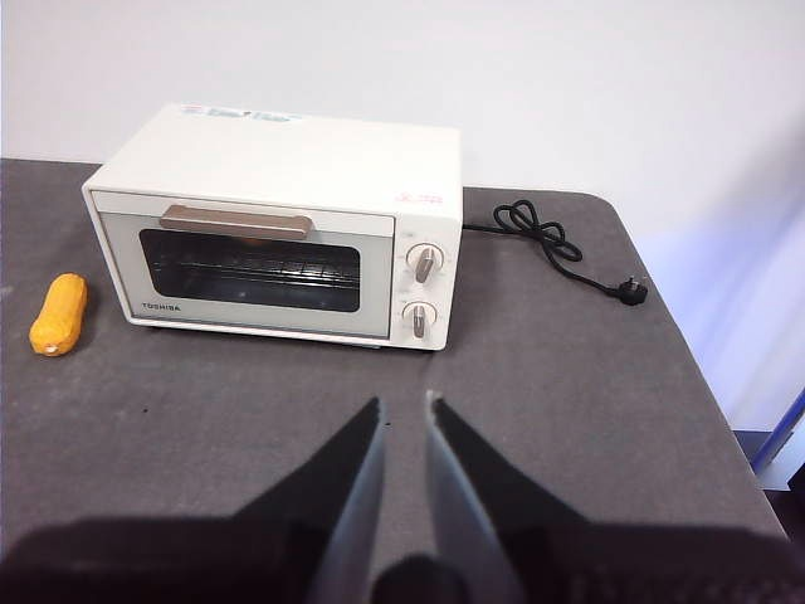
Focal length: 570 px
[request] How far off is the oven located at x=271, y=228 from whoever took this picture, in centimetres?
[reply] 52.5 centimetres
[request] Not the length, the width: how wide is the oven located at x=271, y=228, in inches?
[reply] 14.1 inches
